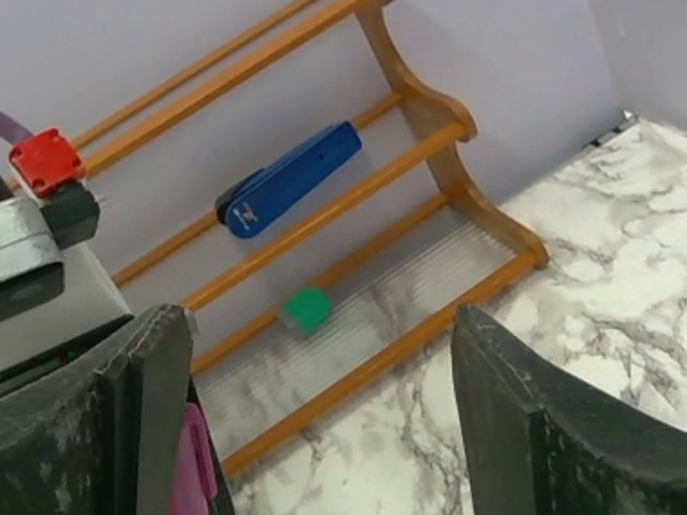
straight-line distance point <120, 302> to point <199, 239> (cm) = 47
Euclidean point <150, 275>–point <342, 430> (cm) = 25
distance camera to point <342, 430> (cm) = 64
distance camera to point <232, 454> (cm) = 65
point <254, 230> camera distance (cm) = 65
